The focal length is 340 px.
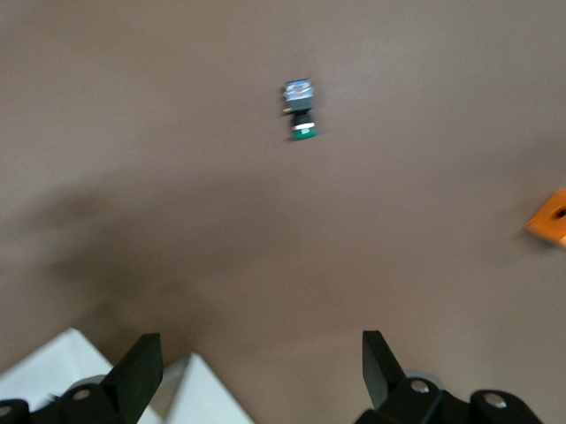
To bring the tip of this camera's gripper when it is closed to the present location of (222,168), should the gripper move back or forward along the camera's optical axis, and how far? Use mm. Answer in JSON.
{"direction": "forward", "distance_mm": 358}

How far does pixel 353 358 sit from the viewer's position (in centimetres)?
60.4

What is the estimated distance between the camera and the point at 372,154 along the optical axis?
51.7 centimetres

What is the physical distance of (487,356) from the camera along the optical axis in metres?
0.604

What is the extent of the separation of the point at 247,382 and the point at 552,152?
62.9cm

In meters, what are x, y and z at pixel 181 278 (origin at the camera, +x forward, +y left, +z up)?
(0.565, 0.171, -0.108)

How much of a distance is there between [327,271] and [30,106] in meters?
0.514

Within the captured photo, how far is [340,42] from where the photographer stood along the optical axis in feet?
1.571

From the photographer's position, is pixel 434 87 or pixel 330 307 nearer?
pixel 434 87

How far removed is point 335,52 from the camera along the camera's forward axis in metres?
0.482

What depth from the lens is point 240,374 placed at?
2.004 feet

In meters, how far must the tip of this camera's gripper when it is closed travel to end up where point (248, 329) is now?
0.450

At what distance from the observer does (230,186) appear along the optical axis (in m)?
0.529

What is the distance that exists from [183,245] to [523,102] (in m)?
0.561

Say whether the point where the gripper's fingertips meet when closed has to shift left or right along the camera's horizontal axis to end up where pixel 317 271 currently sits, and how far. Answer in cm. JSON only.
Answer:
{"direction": "right", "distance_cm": 6.3}

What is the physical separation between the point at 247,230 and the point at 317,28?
313mm

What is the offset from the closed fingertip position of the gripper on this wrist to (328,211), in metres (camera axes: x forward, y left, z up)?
(0.375, -0.079, 0.063)

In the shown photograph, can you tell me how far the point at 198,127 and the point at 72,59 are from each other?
0.199 m

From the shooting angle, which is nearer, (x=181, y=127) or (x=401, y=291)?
(x=181, y=127)

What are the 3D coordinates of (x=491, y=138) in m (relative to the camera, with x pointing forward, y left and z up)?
(0.512, -0.311, 0.113)

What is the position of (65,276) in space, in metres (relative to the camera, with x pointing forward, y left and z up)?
(0.561, 0.364, -0.104)

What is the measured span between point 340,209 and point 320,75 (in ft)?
0.662

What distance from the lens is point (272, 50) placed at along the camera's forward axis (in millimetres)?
481

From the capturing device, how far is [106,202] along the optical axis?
0.533 meters

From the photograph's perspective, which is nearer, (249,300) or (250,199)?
(250,199)
